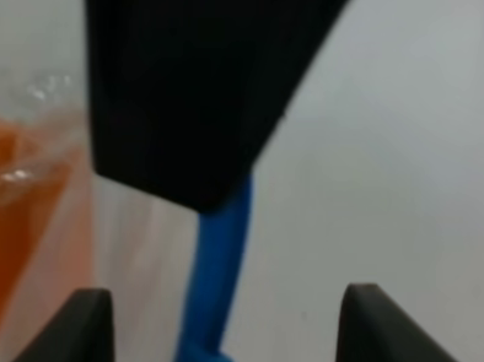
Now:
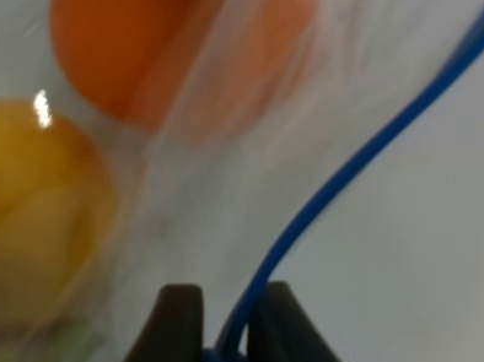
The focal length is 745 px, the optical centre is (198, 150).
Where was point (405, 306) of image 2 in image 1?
out of view
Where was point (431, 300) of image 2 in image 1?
out of view
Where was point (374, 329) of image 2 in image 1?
out of view
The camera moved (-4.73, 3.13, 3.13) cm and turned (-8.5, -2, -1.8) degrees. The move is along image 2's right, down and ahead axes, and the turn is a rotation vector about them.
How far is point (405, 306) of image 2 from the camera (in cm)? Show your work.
In image 1: out of view, so can't triangulate
Estimated depth: about 21.1 cm
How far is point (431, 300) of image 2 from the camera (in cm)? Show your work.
In image 1: out of view, so can't triangulate
Estimated depth: about 21.0 cm
